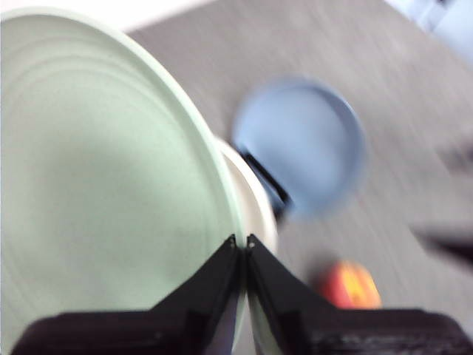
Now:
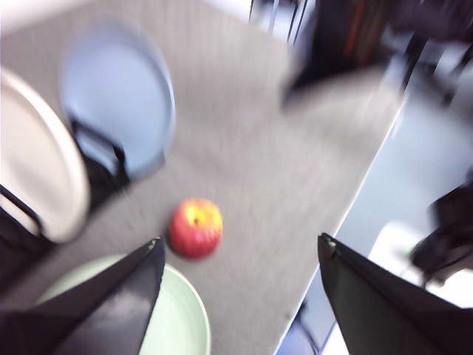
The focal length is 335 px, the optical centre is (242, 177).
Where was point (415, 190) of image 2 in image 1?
out of view
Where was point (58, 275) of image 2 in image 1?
hidden
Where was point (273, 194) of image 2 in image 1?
[419, 260]
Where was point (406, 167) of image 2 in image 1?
out of view
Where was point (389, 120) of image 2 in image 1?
out of view
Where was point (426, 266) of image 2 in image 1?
out of view
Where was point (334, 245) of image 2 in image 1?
on the gripper
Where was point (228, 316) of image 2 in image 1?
out of view
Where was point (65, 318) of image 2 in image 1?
on the gripper
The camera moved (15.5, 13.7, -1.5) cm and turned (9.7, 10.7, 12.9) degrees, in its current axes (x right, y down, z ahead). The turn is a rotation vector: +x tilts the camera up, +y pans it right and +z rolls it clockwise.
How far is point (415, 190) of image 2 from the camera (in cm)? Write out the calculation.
In image 1: out of view, so can't triangulate
Estimated depth ≈ 164.5 cm
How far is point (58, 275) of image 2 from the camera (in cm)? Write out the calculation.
In image 1: hidden, so can't triangulate
Estimated depth ≈ 42.8 cm
